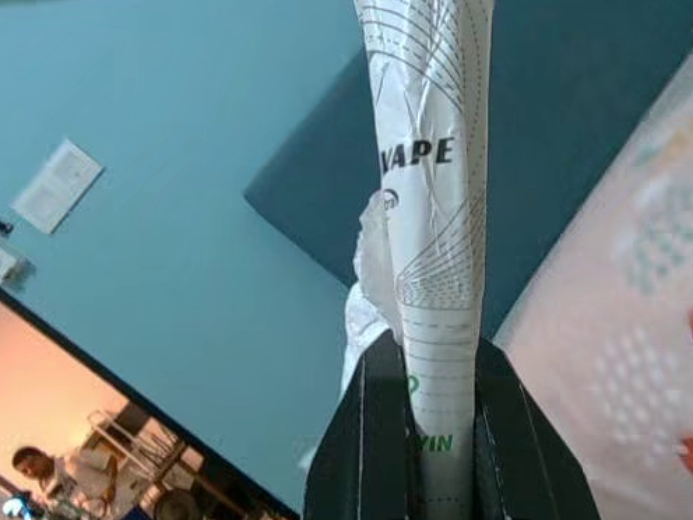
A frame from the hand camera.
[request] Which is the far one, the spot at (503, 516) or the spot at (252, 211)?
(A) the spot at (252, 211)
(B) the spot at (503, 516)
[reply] A
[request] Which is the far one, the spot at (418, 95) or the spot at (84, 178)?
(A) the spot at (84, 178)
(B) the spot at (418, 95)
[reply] A
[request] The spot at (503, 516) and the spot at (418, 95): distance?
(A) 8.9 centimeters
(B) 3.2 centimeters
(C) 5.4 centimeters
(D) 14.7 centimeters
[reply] C
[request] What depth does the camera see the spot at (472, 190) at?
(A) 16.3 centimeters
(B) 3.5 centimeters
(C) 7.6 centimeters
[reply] C
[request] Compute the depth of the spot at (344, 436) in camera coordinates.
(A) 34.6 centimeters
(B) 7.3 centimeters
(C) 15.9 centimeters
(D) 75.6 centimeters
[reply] B
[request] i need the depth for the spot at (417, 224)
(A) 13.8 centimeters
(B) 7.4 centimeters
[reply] B
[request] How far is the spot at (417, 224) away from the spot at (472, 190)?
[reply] 0.9 centimeters.
